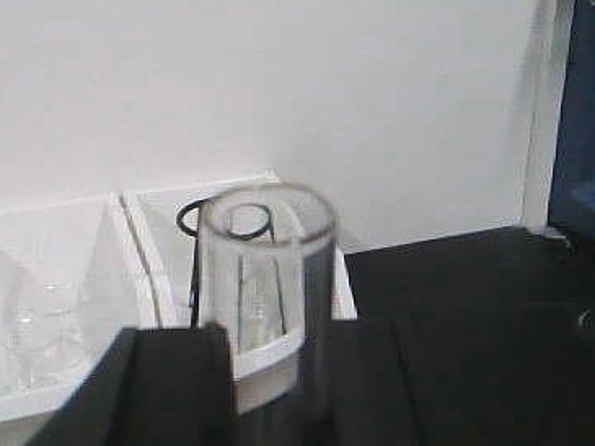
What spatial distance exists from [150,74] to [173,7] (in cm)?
6.5

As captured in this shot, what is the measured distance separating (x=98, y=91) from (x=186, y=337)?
64.5 centimetres

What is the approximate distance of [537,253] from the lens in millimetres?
887

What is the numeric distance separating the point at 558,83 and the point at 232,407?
83.9 centimetres

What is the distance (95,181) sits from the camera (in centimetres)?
75.0

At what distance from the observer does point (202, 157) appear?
2.561ft

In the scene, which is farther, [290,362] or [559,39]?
[559,39]

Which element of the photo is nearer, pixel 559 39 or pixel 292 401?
pixel 292 401

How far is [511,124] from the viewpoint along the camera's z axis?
89.1 centimetres

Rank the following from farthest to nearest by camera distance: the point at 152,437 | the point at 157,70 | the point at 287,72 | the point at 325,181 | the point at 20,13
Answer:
the point at 325,181, the point at 287,72, the point at 157,70, the point at 20,13, the point at 152,437

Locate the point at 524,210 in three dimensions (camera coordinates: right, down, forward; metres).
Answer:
(0.262, -0.015, 0.941)

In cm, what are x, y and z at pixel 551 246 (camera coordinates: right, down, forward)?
(27.9, 2.6, 89.9)

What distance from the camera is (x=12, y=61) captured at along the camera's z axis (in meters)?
0.679

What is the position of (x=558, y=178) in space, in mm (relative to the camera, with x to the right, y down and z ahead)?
(293, -51, 916)

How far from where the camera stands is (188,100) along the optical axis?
29.53 inches

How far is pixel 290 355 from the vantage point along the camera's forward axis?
9.8 cm

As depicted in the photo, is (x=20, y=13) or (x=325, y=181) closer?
(x=20, y=13)

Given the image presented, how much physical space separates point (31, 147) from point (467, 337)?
433 mm

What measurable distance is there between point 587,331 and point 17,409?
501 millimetres

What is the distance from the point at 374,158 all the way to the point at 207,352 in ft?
2.481

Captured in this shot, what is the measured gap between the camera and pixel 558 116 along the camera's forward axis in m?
0.885

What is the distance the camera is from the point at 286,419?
9.8 centimetres

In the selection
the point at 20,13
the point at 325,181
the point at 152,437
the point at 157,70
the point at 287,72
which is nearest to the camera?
the point at 152,437
